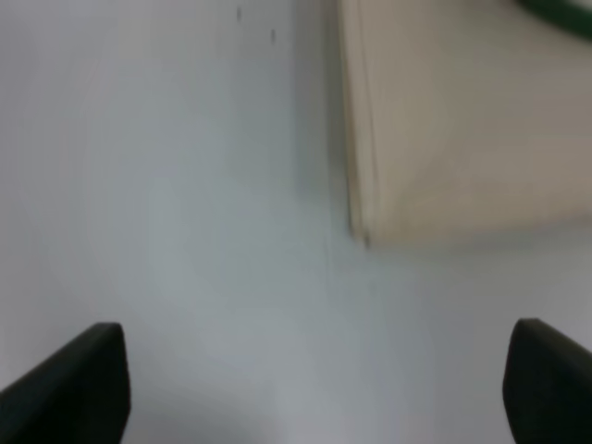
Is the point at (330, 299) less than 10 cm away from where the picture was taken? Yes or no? No.
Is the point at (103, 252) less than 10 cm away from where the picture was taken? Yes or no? No.
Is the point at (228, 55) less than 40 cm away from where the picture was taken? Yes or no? Yes.
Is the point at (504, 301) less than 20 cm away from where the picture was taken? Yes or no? No.
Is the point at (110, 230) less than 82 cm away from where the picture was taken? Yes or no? Yes.
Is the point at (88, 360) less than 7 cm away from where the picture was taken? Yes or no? No.
